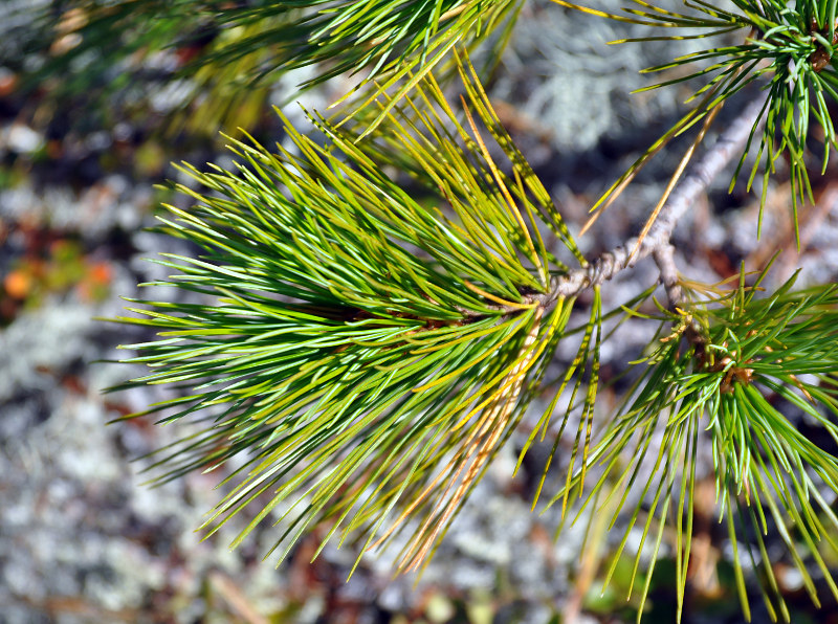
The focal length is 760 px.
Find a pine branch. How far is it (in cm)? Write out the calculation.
Pixel: (663, 219)
Endpoints: (498, 309), (764, 108)
Span in the image = sqrt((764 - 498)**2 + (309 - 108)**2) = 333 px
Physical span ~ 8.8 cm
Distance = focal length * physical span / span in the image = 760 * 8.8 / 333 = 20.1 cm
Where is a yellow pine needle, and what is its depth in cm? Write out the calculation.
Pixel: (481, 457)
Endpoints: (410, 570), (542, 308)
Span in the image = sqrt((542 - 410)**2 + (570 - 308)**2) = 293 px
Physical span ~ 7.1 cm
Distance = focal length * physical span / span in the image = 760 * 7.1 / 293 = 18.4 cm
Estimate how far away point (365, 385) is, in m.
0.162
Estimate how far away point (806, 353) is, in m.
0.165
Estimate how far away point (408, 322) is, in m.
0.169
